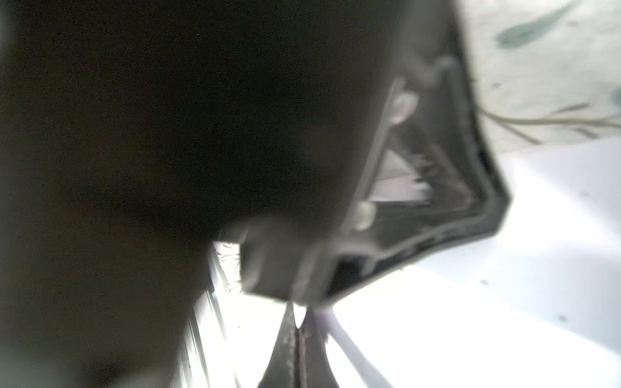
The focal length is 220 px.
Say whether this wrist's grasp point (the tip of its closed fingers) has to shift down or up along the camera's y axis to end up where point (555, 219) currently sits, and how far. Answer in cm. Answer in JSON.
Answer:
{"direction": "up", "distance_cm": 4.1}

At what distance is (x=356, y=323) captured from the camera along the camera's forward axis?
0.107m

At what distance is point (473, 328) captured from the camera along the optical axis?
0.083 meters

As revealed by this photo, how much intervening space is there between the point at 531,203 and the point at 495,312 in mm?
40

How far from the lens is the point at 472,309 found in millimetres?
84

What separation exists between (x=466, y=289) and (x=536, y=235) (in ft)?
0.099

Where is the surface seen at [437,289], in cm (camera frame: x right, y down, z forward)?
(5.8, 4.0, 9.1)

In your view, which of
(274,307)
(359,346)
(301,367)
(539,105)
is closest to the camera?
(301,367)

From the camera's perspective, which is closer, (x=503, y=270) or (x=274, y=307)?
(x=503, y=270)

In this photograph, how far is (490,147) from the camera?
0.295 ft

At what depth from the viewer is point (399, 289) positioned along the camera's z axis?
0.325 feet

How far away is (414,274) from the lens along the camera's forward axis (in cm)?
9.7

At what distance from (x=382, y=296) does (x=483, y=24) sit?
0.127 meters

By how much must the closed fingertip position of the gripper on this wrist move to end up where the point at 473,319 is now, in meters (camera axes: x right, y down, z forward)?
(0.068, -0.004, -0.011)

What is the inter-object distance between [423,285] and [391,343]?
2.9 centimetres

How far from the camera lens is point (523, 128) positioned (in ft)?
0.280

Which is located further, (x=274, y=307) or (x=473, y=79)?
(x=274, y=307)

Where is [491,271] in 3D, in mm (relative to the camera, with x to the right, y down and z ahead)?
(73, 29, 83)

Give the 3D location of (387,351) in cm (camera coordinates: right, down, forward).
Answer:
(3.9, 6.8, 9.7)

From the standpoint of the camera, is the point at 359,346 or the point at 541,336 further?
the point at 359,346

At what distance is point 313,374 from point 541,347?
7.8 centimetres

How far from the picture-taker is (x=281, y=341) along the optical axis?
71 millimetres

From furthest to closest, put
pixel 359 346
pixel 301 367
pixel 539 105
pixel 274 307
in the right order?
1. pixel 274 307
2. pixel 359 346
3. pixel 539 105
4. pixel 301 367

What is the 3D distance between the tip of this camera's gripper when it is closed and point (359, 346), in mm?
37

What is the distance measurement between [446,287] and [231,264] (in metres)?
0.137

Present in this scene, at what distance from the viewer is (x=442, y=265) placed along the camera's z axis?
0.300 feet

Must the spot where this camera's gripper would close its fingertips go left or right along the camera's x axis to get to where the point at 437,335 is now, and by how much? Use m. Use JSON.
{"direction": "right", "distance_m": 0.057}
